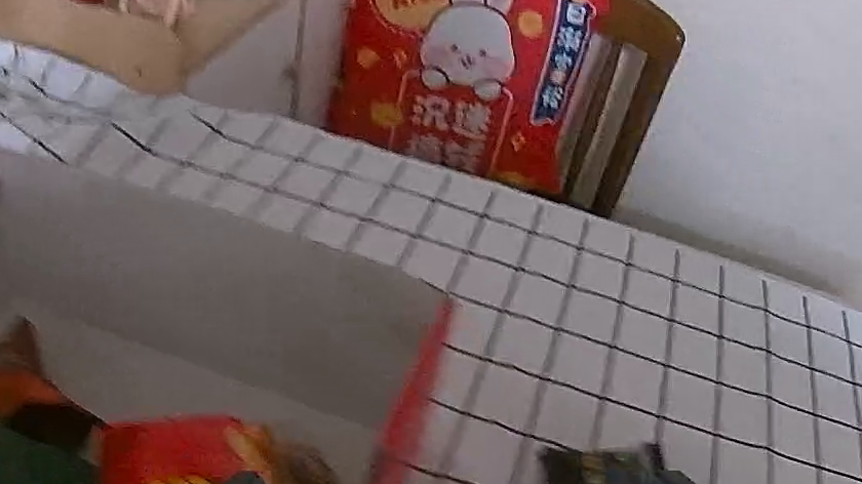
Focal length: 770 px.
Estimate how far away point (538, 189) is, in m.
1.142
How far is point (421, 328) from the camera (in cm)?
36.1
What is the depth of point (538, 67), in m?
1.025
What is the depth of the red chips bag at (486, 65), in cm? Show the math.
Real size ≈ 33.7 cm
Endpoints: (344, 33), (577, 86)
Size in the image = sqrt((577 - 344)^2 + (86 - 33)^2) = 239 px
Depth = focal length * real size / size in the image = 770 * 33.7 / 239 = 108.6 cm
